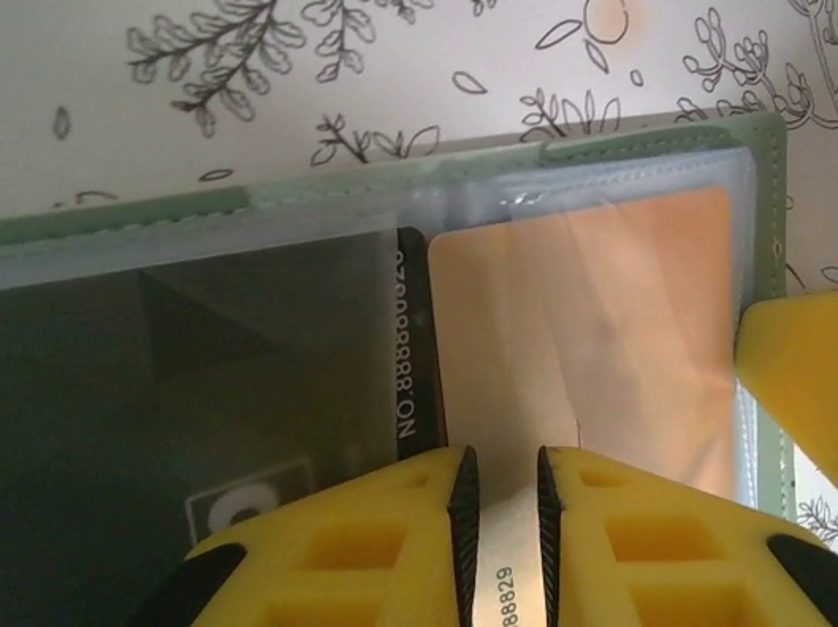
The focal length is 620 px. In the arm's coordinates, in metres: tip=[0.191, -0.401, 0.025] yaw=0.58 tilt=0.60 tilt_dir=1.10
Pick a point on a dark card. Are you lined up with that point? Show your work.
Dark card: pixel (173, 374)
Going straight down, the gripper lands at: (487, 457)
Offset right in the picture ≈ -0.043 m
Offset up in the picture ≈ 0.021 m
Picture right, in the arm's axes = (cos(yaw), sin(yaw)) = (cos(0.58), sin(0.58)) = (0.836, 0.548)
Picture up, in the arm's axes = (-sin(yaw), cos(yaw)) = (-0.548, 0.836)
Move = offset right × picture right + offset up × picture up = -0.043 × (0.836, 0.548) + 0.021 × (-0.548, 0.836) = (-0.047, -0.006) m
Target = tip + move = (0.191, -0.401) + (-0.047, -0.006) = (0.144, -0.407) m
Length of the move = √((-0.047)² + (-0.006)²) = 0.047 m
Lined up (within 0.02 m)? 0.047 ≥ 0.02, so no
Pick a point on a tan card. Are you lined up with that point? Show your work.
Tan card: pixel (602, 328)
Going straight down, the gripper lands at: (487, 457)
Offset right in the picture ≈ 0.022 m
Offset up in the picture ≈ 0.018 m
Picture right, in the arm's axes = (cos(yaw), sin(yaw)) = (cos(0.58), sin(0.58)) = (0.836, 0.548)
Picture up, in the arm's axes = (-sin(yaw), cos(yaw)) = (-0.548, 0.836)
Move = offset right × picture right + offset up × picture up = 0.022 × (0.836, 0.548) + 0.018 × (-0.548, 0.836) = (0.009, 0.027) m
Target = tip + move = (0.191, -0.401) + (0.009, 0.027) = (0.200, -0.374) m
Length of the move = √(0.009² + 0.027²) = 0.028 m
Lined up (within 0.02 m)? 0.028 ≥ 0.02, so no
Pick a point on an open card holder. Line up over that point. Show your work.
Open card holder: pixel (664, 152)
Going straight down, the gripper lands at: (487, 457)
Offset right in the picture ≈ 0.037 m
Offset up in the picture ≈ 0.047 m
Picture right, in the arm's axes = (cos(yaw), sin(yaw)) = (cos(0.58), sin(0.58)) = (0.836, 0.548)
Picture up, in the arm's axes = (-sin(yaw), cos(yaw)) = (-0.548, 0.836)
Move = offset right × picture right + offset up × picture up = 0.037 × (0.836, 0.548) + 0.047 × (-0.548, 0.836) = (0.005, 0.060) m
Target = tip + move = (0.191, -0.401) + (0.005, 0.060) = (0.196, -0.341) m
Length of the move = √(0.005² + 0.060²) = 0.060 m
Already lined up (within 0.02 m)? 0.060 ≥ 0.02, so no
